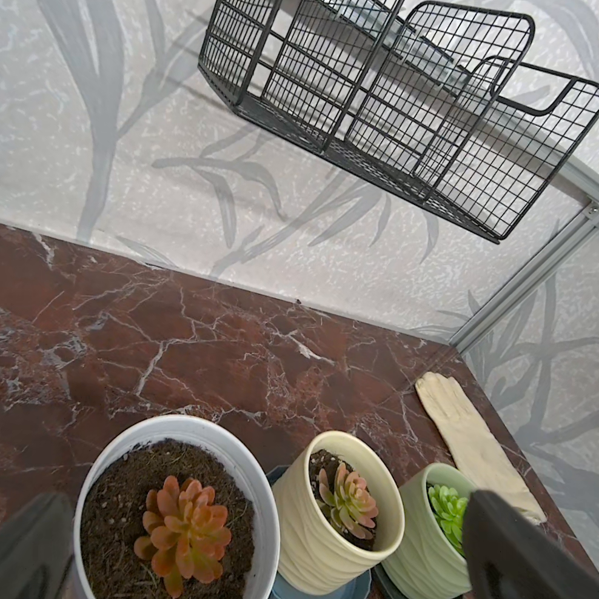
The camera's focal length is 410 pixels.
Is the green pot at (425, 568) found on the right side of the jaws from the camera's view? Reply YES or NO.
YES
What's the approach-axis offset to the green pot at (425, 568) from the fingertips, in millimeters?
~168 millimeters
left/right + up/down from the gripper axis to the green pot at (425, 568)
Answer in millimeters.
right 154 millimeters; down 313 millimeters
